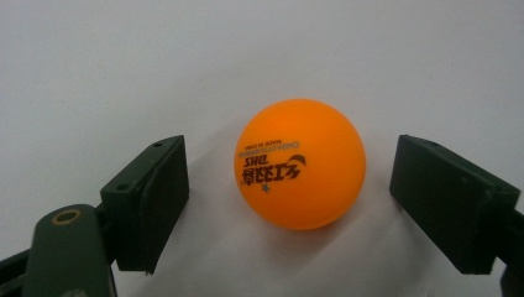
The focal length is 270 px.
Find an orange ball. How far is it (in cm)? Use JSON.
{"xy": [300, 156], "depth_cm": 6.6}
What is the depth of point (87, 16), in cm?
15.1
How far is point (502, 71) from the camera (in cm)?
12.5
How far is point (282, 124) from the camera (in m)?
0.072
